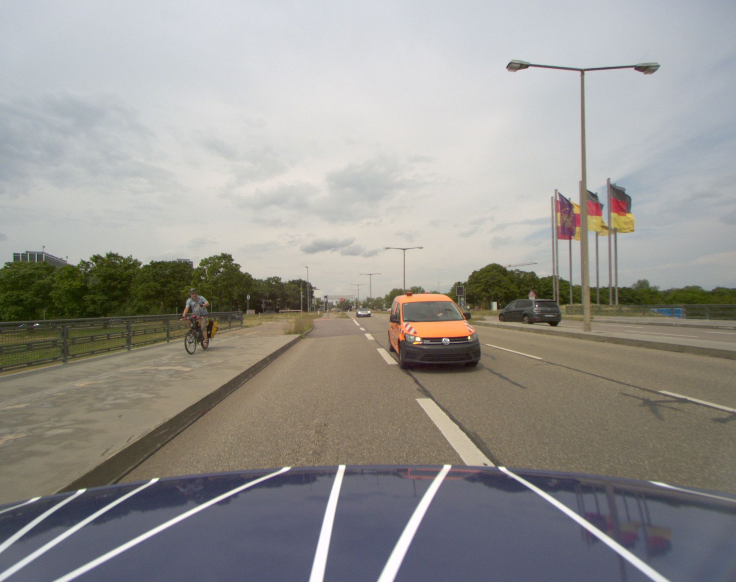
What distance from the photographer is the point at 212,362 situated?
8.00 metres

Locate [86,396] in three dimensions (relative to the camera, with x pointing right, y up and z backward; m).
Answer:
(-4.89, -1.81, -4.89)

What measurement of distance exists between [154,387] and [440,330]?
6817 mm

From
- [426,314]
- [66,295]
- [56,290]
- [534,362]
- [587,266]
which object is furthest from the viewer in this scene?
[56,290]

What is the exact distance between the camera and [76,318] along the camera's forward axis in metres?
69.6

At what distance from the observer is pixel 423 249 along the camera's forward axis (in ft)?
158

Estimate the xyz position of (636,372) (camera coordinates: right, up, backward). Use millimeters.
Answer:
(6157, -1905, -7646)

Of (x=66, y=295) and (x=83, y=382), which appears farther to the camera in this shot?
(x=66, y=295)

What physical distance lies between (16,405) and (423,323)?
9009 millimetres

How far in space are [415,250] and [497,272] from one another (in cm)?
4076

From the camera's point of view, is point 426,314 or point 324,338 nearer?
point 426,314

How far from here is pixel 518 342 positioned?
13.6 m

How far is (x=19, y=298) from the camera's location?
44160 millimetres

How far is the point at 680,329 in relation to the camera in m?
20.7

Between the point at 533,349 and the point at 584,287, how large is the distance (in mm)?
3270

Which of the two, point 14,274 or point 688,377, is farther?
point 14,274

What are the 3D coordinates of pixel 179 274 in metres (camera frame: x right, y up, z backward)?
(-30.65, 2.55, -48.21)

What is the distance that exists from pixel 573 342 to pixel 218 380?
481 inches

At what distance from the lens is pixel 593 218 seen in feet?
164

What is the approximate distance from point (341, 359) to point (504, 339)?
27.0 feet

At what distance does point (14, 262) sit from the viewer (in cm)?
4892

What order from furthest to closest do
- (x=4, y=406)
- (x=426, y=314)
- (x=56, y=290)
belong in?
(x=56, y=290)
(x=426, y=314)
(x=4, y=406)

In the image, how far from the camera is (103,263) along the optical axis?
47.6 meters
